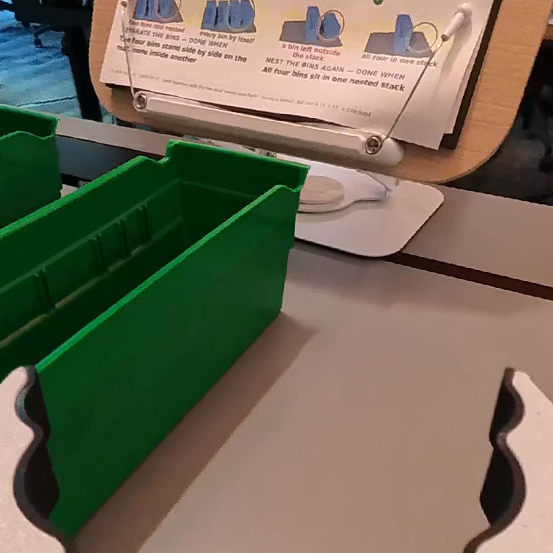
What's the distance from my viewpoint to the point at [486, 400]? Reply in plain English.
Looks like 329 millimeters.
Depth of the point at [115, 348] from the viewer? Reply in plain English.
Depth: 232 millimeters.
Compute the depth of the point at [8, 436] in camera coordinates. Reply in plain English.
About 95 millimeters from the camera.
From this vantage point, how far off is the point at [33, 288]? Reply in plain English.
303 millimeters or so.
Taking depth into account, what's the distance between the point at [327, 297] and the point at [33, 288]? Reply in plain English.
Just about 210 millimeters.
